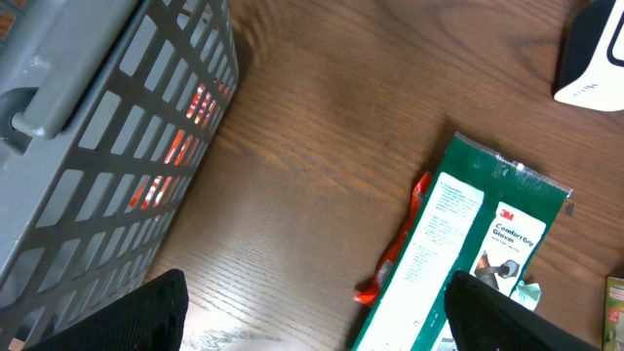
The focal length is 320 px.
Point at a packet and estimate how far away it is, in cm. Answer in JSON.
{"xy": [492, 203], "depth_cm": 32.9}
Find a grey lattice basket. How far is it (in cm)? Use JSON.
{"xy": [94, 183], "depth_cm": 15.6}
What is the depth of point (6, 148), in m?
0.094
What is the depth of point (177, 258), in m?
0.359
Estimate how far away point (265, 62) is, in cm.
37.6
